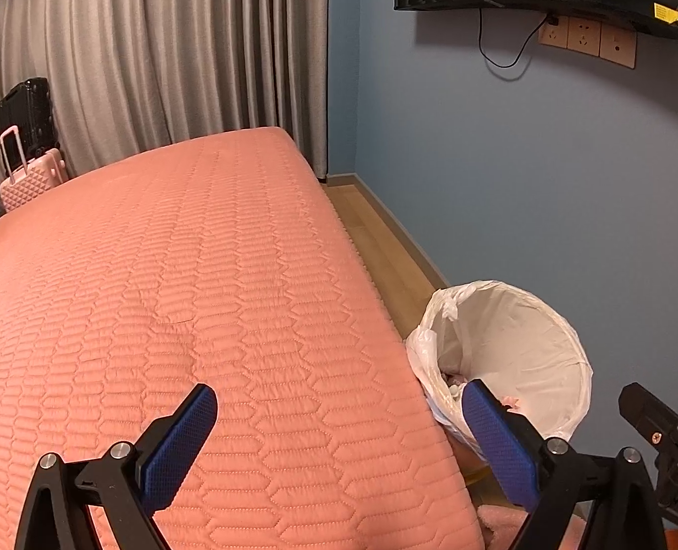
**Please estimate how far the surface at 114,86 lies from the surface at 534,367. Report lengths in cm.**
Approx. 196.6 cm.

**which one is more distant the surface at 581,202 or the surface at 99,144**
The surface at 99,144.

**In this picture, how far from the camera is the surface at 114,86 in cm?**
Approx. 104.1 cm.

